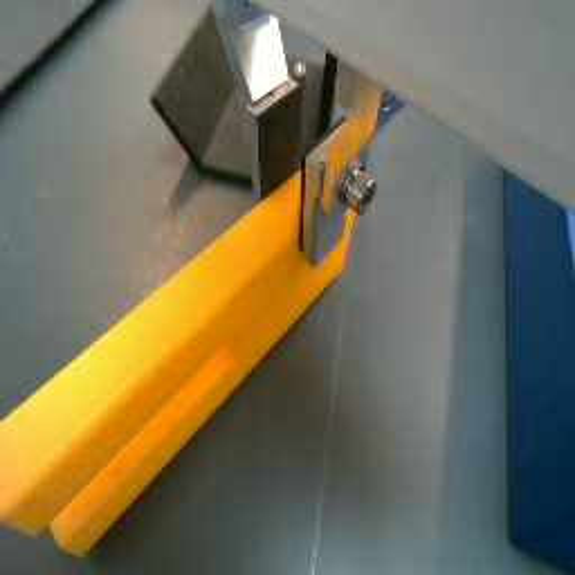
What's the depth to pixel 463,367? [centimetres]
17.8 cm
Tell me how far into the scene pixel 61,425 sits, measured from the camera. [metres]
0.094 m
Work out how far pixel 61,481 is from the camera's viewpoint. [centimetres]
9.4 cm
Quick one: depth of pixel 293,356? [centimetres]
17.5 cm
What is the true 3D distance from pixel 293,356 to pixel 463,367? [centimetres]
8.8 cm
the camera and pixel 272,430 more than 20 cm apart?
no
